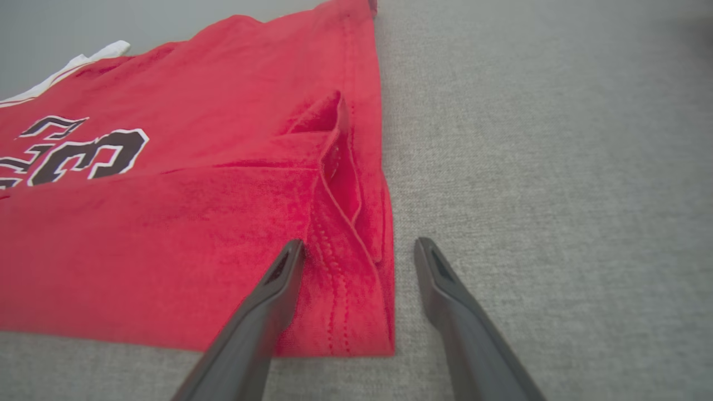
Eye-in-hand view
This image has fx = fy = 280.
> Tell me the distance from the viewpoint to point (601,154). Answer in inches. Round it.
Along the camera's viewing axis, point (601,154) is 4 in out.
> For this image, determine the depth of point (467,317). Answer in inches. Round it.
Point (467,317) is at a depth of 3 in.
> How far off is point (386,381) from whoever took this picture? Answer in inches. Round it.
The distance between the lens and point (386,381) is 3 in.
> What's the range from the camera to point (54,338)? Answer in inches. Round it.
The depth of point (54,338) is 4 in.
> How far off is point (92,271) from point (386,381)? Answer in inches. Round it.
The actual distance between point (386,381) and point (92,271) is close to 5 in.
